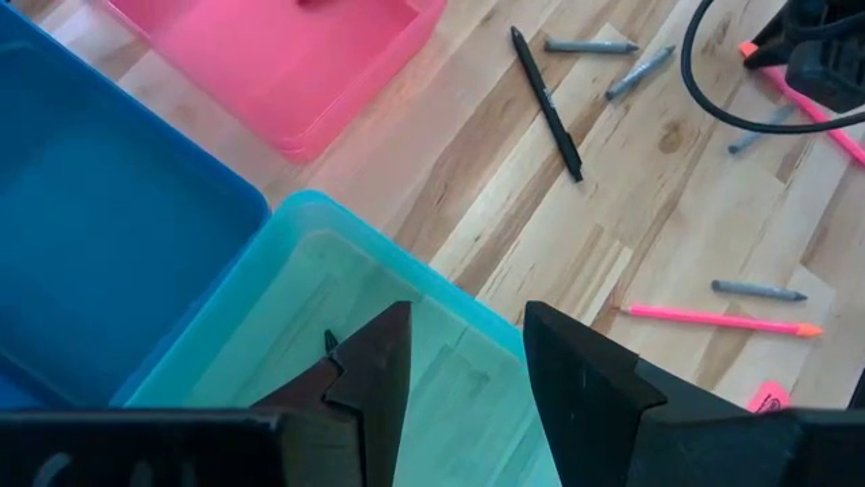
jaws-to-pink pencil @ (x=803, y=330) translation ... 30.3 cm to the right, then 13.7 cm down, then 22.8 cm forward
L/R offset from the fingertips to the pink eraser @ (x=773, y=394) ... 27.0 cm to the right
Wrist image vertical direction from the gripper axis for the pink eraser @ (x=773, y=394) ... Down
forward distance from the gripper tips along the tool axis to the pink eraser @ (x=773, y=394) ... 20.1 cm
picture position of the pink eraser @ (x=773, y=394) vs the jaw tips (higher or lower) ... Lower
